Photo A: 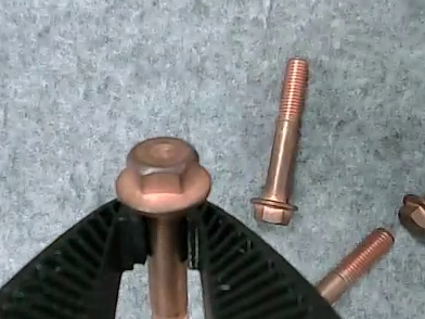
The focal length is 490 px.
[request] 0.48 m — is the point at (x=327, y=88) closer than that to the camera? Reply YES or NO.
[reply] YES.
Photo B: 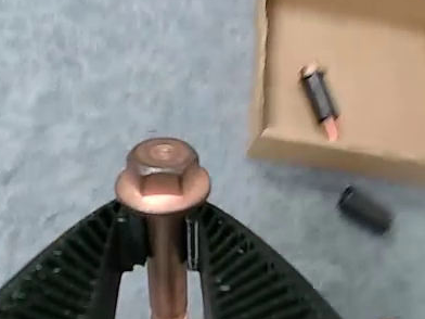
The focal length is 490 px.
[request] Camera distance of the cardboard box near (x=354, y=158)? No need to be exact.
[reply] ~0.33 m.
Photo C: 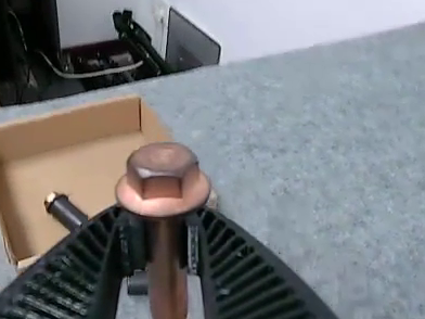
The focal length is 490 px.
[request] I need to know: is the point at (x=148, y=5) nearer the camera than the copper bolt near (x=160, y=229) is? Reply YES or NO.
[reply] NO.
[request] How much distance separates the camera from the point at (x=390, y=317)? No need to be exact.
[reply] ~0.36 m.
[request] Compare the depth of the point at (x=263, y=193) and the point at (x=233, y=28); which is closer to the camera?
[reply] The point at (x=263, y=193).
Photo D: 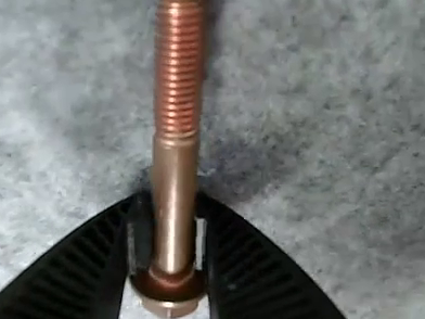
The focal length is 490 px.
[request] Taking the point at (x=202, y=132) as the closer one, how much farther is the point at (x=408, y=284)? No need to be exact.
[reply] ~0.03 m.
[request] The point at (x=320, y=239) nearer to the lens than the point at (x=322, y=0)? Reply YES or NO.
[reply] NO.
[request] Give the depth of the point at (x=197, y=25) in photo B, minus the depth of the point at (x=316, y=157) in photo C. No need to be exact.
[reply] -0.10 m.
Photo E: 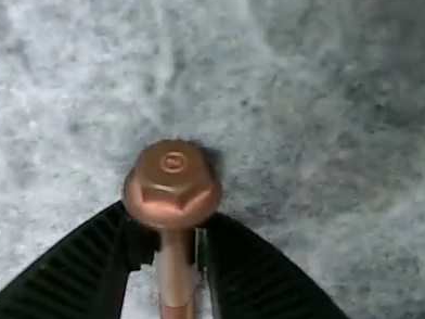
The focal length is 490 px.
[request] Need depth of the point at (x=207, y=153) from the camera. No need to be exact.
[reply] ~0.10 m.
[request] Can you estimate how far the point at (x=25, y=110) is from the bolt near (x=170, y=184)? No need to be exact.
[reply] ~0.03 m.
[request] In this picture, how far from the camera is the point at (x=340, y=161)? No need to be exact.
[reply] ~0.11 m.
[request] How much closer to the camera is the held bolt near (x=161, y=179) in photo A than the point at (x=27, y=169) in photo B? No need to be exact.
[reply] 0.21 m.
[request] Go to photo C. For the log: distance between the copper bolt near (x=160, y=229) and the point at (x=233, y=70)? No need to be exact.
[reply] ~0.52 m.
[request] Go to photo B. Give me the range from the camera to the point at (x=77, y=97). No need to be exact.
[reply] ~0.36 m.
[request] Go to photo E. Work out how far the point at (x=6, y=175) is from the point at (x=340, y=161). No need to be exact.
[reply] ~0.07 m.
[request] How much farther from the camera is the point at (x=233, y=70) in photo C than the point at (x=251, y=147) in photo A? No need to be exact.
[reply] 0.40 m.
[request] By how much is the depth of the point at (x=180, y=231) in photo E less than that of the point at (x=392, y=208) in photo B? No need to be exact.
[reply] 0.24 m.
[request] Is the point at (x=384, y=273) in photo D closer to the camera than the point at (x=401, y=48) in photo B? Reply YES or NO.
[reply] YES.
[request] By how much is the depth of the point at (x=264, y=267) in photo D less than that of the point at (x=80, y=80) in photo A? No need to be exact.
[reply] 0.12 m.
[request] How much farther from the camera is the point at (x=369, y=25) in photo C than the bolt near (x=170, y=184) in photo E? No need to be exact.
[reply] 0.73 m.
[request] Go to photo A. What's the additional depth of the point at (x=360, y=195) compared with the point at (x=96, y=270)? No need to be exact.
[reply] ~0.12 m.
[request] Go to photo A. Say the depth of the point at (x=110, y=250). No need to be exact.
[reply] ~0.11 m.
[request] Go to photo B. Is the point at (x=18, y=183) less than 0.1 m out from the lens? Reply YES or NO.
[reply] NO.
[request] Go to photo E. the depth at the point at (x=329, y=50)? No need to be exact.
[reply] ~0.09 m.
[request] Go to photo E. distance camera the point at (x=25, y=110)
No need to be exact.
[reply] ~0.10 m.
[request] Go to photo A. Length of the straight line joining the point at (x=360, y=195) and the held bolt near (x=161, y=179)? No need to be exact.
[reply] ~0.13 m.
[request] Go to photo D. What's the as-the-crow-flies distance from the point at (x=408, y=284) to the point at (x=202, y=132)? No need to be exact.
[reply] ~0.08 m.
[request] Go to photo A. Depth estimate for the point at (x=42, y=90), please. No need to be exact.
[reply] ~0.22 m.
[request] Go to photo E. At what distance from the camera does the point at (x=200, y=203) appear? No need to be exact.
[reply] ~0.10 m.
